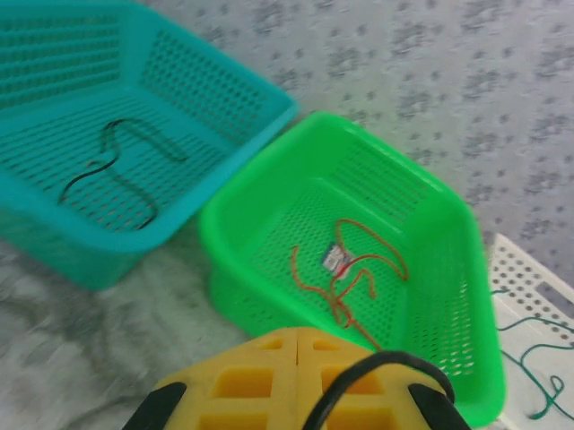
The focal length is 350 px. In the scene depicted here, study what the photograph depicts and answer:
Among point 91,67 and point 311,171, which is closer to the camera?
point 91,67

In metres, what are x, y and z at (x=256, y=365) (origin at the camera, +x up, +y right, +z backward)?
(-0.031, -0.007, -0.071)

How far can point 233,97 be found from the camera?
46.7 cm

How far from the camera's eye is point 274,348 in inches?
3.08

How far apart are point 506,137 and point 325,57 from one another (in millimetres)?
281

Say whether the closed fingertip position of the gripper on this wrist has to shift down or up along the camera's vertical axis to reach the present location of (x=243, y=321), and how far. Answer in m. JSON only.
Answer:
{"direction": "down", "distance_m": 0.049}

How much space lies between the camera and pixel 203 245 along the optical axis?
231mm

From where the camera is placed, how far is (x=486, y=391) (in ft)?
0.813

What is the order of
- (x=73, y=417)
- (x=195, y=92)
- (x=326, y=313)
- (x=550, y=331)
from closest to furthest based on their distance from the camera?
(x=73, y=417)
(x=326, y=313)
(x=195, y=92)
(x=550, y=331)

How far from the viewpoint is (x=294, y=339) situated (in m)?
0.081

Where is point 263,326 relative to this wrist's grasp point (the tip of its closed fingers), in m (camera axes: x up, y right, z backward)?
(-0.050, -0.023, -0.175)

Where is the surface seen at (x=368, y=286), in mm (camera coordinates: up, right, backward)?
(-83, 90, -414)

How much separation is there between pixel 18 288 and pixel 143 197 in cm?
13.8

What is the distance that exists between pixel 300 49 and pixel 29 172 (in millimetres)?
354

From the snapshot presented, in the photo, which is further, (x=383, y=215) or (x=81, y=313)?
(x=383, y=215)

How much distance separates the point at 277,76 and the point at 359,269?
0.968 feet

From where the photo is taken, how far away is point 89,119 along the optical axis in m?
0.404

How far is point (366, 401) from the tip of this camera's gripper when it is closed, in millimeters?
36

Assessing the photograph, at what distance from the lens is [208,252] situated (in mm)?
227

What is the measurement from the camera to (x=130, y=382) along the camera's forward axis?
0.236 m

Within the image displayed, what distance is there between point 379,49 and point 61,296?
0.450 meters

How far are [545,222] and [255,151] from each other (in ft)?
1.656

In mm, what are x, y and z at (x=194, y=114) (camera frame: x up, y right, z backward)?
(140, -134, -485)

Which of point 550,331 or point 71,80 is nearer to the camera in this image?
point 71,80

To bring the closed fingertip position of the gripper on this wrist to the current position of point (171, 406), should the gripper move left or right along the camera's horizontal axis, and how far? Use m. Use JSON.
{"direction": "left", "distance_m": 0.021}

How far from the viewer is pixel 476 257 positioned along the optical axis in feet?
1.280

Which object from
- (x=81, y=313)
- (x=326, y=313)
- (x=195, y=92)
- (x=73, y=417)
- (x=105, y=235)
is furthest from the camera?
(x=195, y=92)
